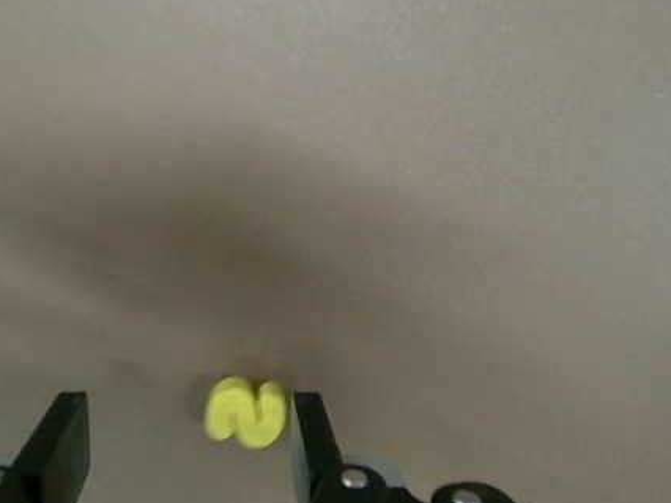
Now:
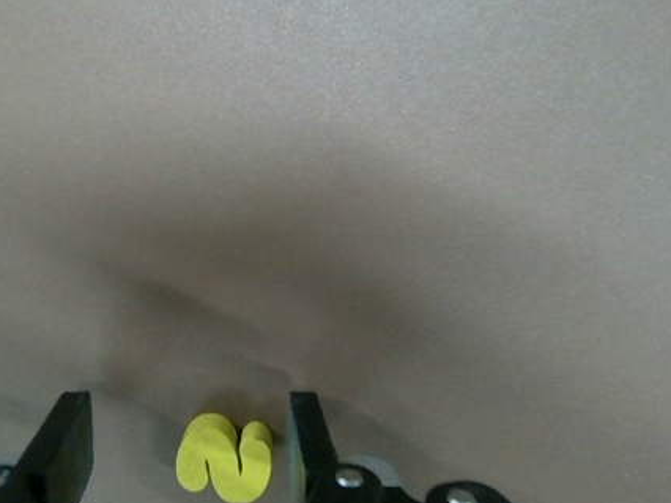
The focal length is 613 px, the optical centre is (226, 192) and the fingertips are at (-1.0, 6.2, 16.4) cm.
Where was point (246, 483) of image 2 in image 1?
[264, 430]
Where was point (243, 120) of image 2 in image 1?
[232, 124]
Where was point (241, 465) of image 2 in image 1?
[260, 417]
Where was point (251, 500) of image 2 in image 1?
[269, 443]
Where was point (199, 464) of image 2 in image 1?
[224, 418]
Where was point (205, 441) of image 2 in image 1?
[228, 399]
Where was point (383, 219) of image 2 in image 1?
[367, 218]
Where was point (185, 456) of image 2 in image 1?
[212, 412]
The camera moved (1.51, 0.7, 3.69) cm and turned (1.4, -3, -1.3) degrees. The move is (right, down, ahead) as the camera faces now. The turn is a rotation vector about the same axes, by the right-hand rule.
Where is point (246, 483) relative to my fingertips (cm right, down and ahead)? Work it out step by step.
Match in image 1: (264, 430)
Lens distortion: small
Corrected for the turn = (264, 430) rotated by (-1.4, 3, 1.3) degrees = (291, 450)
Parallax in x = 291 − 246 = 45 px
Pixels from centre = 291 − 226 = 65 px
Depth = (focal length × move right − pixels from centre × move ahead) / parallax = (613 × 1.51 − 65 × 3.69) / 45 = (925.63 − 239.85) / 45 = 685.78 / 45 = 15.2 cm
Right of the camera = (x − centre x) × depth / focal length = (246 − 226) × 15.2 / 613 = 0.5 cm
Down from the camera = (y − centre y) × depth / focal length = (483 − 192) × 15.2 / 613 = 7.2 cm
From the fingertips = (right, down, depth) − fingertips = (0.5, 7.2, 15.2) − (-1.0, 6.2, 16.4) = (1.5, 1.0, -1.2) cm
Between the fingers? yes
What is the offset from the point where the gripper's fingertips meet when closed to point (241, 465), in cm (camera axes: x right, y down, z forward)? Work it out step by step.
Match in image 1: (260, 417)
Lens distortion: small
Corrected for the turn = (260, 417) rotated by (-1.4, 3, 1.3) degrees = (287, 436)
Parallax in x = 287 − 241 = 46 px
Pixels from centre = 287 − 226 = 61 px
Depth = (focal length × move right − pixels from centre × move ahead) / parallax = (613 × 1.51 − 61 × 3.69) / 46 = (925.63 − 225.09) / 46 = 700.54 / 46 = 15.2 cm
Right of the camera = (x − centre x) × depth / focal length = (241 − 226) × 15.2 / 613 = 0.4 cm
Down from the camera = (y − centre y) × depth / focal length = (465 − 192) × 15.2 / 613 = 6.8 cm
From the fingertips = (right, down, depth) − fingertips = (0.4, 6.8, 15.2) − (-1.0, 6.2, 16.4) = (1.4, 0.6, -1.2) cm
Between the fingers? yes
